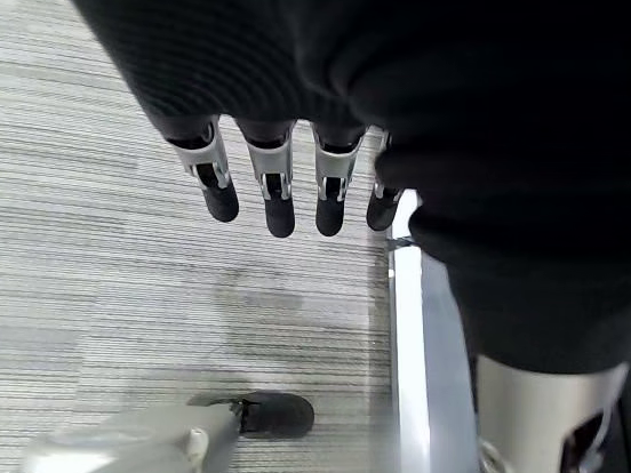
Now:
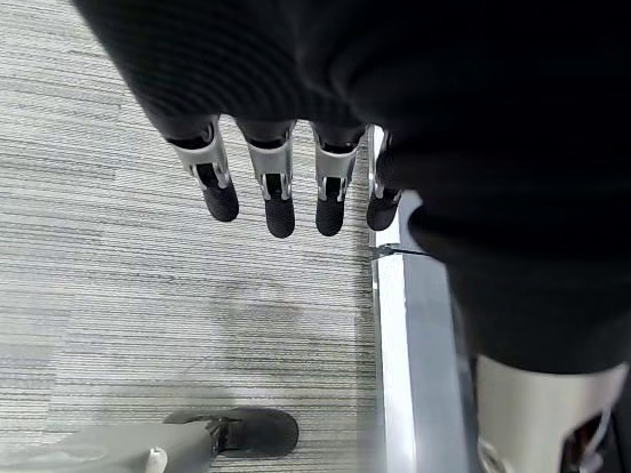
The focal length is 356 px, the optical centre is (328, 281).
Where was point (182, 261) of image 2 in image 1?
[202, 249]
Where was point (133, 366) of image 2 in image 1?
[156, 350]
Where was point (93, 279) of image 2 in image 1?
[117, 266]
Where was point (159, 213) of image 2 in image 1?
[180, 202]
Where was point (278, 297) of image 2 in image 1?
[294, 286]
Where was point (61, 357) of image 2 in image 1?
[87, 341]
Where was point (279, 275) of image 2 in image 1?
[295, 265]
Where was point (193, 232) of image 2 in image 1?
[213, 222]
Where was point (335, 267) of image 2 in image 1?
[350, 258]
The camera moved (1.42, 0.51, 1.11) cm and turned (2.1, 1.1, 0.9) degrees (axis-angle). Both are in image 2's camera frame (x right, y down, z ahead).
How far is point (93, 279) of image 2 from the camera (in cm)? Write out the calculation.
Match in image 1: (117, 266)
Lens distortion: small
Without the rotation = (117, 266) rotated by (-2.1, -1.1, -0.9) degrees = (108, 282)
Parallax in x = 108 − 93 = 15 px
Pixels from centre = 108 − 328 = -220 px
Depth = (focal length × move right − pixels from centre × move ahead) ÷ parallax = (356 × 1.42 − (-220) × 1.11) ÷ 15 = (505.52 − (-244.2)) ÷ 15 = 749.72 ÷ 15 = 50.0 cm
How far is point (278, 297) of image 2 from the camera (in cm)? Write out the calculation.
Match in image 1: (294, 286)
Lens distortion: small
Without the rotation = (294, 286) rotated by (-2.1, -1.1, -0.9) degrees = (287, 300)
Parallax in x = 287 − 278 = 9 px, too small to triangulate
Depth ≈ 54.2 cm
